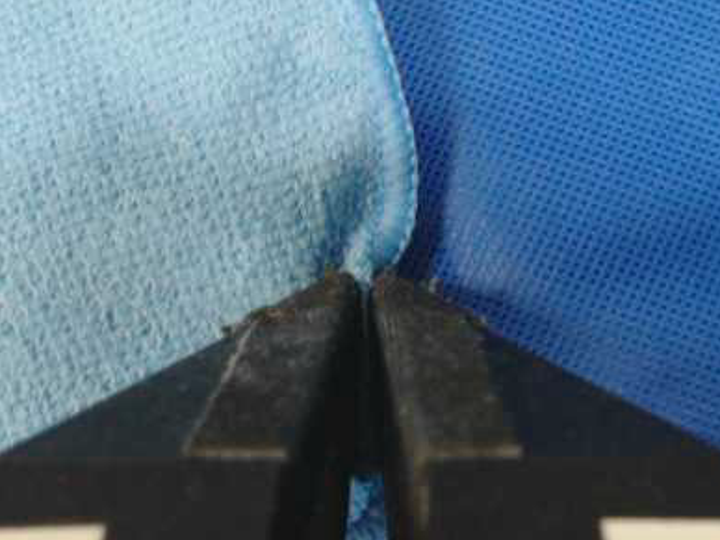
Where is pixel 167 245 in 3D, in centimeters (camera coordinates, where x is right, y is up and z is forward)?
(-2.6, 0.3, 16.4)

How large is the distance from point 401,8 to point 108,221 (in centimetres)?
5.0

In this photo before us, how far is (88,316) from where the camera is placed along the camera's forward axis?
0.163 m

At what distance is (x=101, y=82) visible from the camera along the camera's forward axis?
165mm

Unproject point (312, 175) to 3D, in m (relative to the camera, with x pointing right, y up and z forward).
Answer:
(-0.006, 0.013, 0.164)

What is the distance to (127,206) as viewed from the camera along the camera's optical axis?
164 mm

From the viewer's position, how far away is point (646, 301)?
0.490 feet

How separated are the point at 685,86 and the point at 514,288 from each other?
3.4 cm

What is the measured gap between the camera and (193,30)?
0.545ft

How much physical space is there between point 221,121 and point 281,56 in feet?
0.040

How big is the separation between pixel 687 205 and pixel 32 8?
92 millimetres

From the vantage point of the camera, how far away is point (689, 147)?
6.00 inches

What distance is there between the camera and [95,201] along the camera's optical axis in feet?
0.537

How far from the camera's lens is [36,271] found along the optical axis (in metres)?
0.163

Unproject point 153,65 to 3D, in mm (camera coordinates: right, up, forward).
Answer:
(-28, 28, 165)

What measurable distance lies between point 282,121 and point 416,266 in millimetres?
27

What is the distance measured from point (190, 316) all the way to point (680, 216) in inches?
2.59

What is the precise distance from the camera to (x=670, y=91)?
0.504 feet
